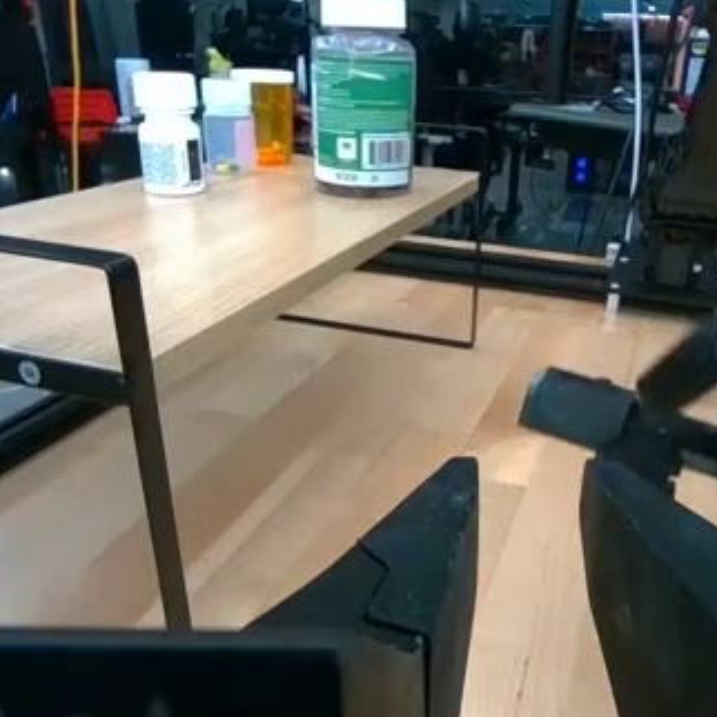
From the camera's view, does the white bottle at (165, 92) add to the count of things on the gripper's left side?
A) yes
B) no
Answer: A)
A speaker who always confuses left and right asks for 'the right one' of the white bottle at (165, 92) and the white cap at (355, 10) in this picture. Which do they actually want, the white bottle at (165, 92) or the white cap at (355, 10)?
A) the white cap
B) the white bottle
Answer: B)
